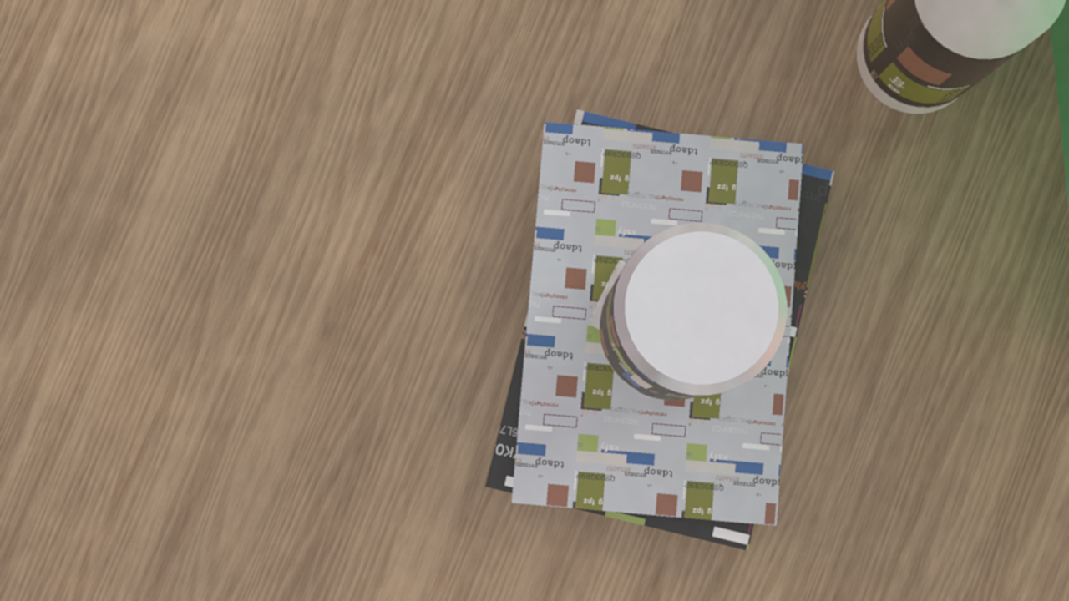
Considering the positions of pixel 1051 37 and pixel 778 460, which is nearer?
pixel 778 460

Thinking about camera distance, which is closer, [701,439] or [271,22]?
[701,439]

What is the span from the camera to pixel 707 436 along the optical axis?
710 mm

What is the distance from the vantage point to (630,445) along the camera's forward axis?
2.328 feet

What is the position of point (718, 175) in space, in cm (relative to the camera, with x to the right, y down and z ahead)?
(8.9, -6.0, 72.1)

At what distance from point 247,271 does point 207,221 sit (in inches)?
1.29

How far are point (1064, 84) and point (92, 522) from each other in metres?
0.53

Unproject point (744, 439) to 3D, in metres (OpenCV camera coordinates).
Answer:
(0.100, 0.066, 0.710)

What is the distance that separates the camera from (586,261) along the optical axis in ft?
2.35

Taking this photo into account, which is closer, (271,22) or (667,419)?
(667,419)

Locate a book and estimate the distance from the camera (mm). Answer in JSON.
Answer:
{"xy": [566, 366], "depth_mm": 713}

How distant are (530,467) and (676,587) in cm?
10.0

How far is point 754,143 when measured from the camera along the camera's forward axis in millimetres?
722

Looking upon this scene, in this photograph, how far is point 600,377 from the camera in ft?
2.34

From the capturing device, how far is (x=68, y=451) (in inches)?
29.20

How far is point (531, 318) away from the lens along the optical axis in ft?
2.34

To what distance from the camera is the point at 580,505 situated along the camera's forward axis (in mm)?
707

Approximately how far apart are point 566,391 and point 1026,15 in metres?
0.27
